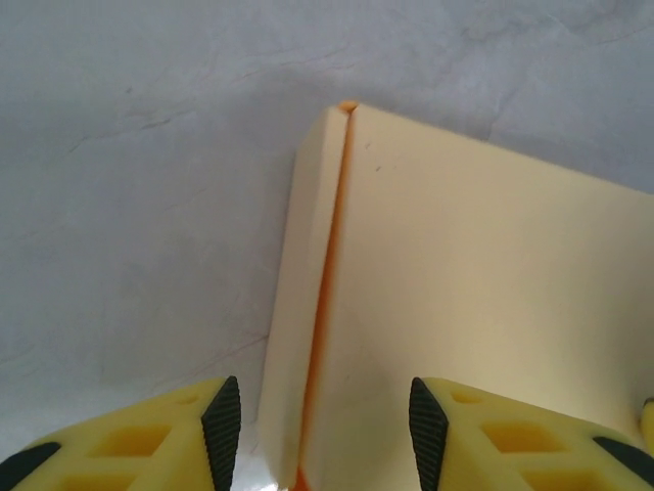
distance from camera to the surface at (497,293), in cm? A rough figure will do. Roughly 12 centimeters
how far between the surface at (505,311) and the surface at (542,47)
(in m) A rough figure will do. Roughly 0.14 meters
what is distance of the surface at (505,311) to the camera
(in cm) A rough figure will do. Roughly 12 centimeters
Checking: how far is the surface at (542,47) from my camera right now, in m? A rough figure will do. Roughly 0.19 meters
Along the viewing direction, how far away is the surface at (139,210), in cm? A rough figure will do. Roughly 13 centimeters
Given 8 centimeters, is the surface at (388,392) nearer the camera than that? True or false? False
